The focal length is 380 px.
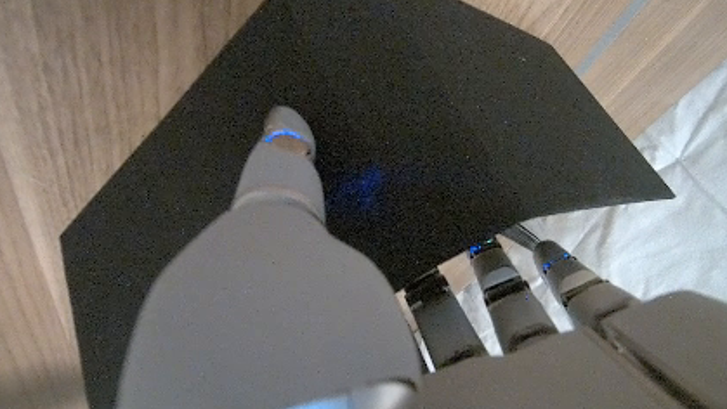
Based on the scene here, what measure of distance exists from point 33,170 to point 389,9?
6.56 inches

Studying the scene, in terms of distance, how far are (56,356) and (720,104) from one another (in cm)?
70.4

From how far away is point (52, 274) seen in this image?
0.234m

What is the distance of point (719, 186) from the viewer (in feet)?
1.455

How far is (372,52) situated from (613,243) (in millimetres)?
538

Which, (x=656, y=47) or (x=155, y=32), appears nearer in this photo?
(x=155, y=32)

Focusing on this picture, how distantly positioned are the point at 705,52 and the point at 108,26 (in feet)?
1.688

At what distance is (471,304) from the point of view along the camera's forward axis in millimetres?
761

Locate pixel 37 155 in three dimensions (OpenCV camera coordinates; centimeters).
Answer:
(-14.0, -1.8, 17.7)

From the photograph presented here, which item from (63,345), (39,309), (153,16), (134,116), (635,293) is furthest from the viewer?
(635,293)

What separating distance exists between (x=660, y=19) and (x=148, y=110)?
1.211ft

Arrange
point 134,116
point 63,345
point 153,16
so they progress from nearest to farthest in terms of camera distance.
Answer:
point 153,16
point 134,116
point 63,345

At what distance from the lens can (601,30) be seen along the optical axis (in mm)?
291

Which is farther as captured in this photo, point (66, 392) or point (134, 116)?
point (66, 392)

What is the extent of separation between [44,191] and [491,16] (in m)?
0.243

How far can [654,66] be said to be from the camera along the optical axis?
0.378 metres

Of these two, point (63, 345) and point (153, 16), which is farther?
point (63, 345)

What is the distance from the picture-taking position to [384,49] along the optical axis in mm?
138

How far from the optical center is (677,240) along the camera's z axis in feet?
1.554

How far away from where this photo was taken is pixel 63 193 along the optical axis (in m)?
0.196

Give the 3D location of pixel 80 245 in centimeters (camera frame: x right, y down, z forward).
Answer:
(-13.9, 2.0, 19.6)

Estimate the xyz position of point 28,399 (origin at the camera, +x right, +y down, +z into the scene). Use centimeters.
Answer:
(-29.4, 15.9, 33.3)

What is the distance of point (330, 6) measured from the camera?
14.8 centimetres
